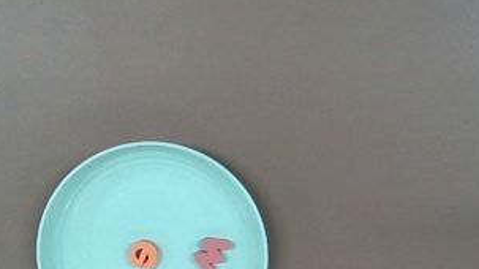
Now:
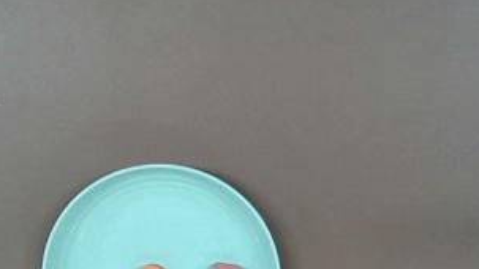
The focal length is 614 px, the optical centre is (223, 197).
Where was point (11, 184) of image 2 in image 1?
[6, 165]
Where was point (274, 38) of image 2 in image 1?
[257, 17]
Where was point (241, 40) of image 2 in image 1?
[224, 20]
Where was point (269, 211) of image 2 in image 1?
[256, 186]
